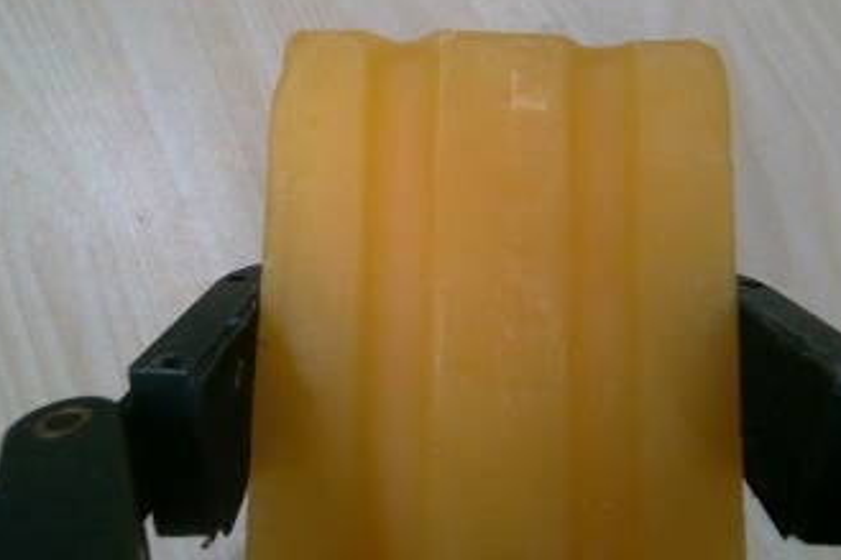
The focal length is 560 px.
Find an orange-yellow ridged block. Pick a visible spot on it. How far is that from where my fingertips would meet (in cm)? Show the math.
Where the fingertips would meet: pixel (472, 285), depth ≈ 11.2 cm
Orange-yellow ridged block: pixel (502, 303), depth ≈ 7.6 cm
Forward = object depth - fingertip depth = 7.6 - 11.2 = -3.6 cm
Right of the fingertips ≈ 0.1 cm
Down from the fingertips ≈ 0.0 cm
Total distance = √(forward² + right² + down²) = √((-3.6)² + 0.1² + 0.0²) = 3.6 cm
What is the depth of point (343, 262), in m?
0.08
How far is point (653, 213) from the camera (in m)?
0.08
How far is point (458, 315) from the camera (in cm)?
7.6
